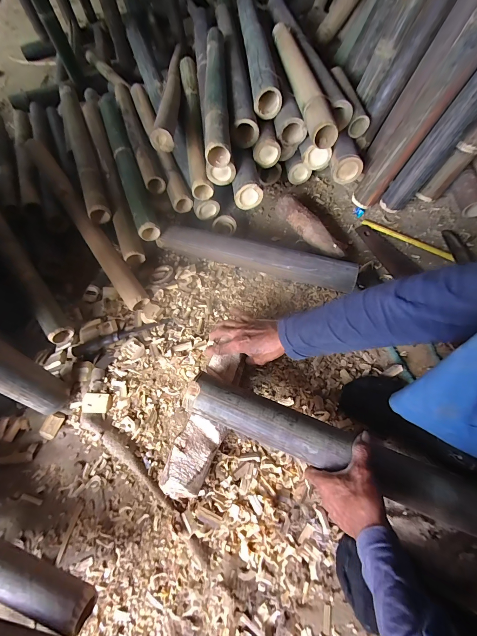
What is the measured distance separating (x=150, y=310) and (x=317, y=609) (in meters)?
0.64

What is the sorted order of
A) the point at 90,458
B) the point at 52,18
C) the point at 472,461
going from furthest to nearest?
the point at 52,18, the point at 90,458, the point at 472,461

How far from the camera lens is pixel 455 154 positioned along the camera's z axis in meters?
0.70

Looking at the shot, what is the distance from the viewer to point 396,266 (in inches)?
28.45

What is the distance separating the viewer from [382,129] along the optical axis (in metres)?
0.80

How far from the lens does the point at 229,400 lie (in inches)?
18.96

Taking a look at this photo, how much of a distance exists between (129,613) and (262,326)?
0.51m

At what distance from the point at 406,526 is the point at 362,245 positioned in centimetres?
62.0

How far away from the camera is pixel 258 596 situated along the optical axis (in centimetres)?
44.8

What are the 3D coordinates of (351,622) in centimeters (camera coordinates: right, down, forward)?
(16.9, 45.7, 43.1)

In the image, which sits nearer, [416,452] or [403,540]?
[403,540]

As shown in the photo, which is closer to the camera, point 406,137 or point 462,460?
point 462,460

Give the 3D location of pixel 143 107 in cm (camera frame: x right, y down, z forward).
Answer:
(-33.2, -73.8, 96.5)

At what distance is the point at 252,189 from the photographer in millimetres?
703

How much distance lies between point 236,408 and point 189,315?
298mm

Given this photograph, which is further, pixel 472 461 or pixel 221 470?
pixel 221 470

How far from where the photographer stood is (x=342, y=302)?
0.44 m

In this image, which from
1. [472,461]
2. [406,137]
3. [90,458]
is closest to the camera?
[472,461]

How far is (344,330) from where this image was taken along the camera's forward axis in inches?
17.52

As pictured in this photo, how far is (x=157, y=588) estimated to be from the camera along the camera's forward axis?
0.46 m

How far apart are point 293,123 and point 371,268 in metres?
0.41

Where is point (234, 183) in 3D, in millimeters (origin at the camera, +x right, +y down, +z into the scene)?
(-12, -357, 742)

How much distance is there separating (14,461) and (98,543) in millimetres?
246
